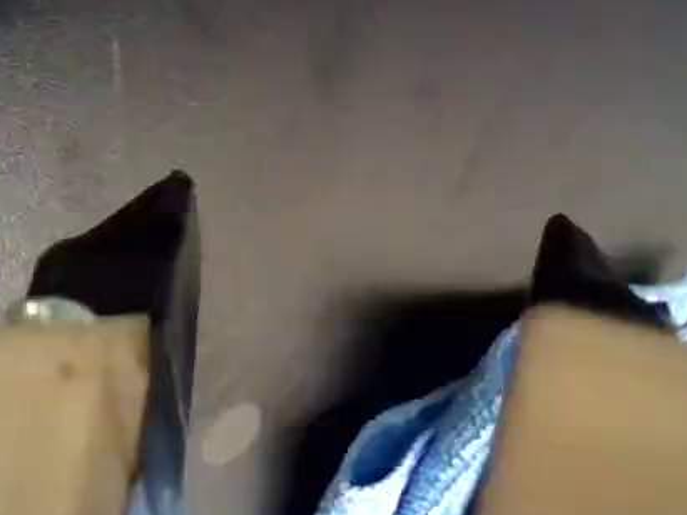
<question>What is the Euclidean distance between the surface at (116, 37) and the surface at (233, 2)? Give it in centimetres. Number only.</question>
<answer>1.5</answer>
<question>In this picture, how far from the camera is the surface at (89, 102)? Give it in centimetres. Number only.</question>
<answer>10.1</answer>
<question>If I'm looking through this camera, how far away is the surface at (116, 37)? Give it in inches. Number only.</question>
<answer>3.9</answer>
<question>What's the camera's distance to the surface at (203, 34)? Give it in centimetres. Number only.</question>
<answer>10.6</answer>
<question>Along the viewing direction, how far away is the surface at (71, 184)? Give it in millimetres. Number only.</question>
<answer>105</answer>
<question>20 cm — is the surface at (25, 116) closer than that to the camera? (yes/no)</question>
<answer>yes</answer>
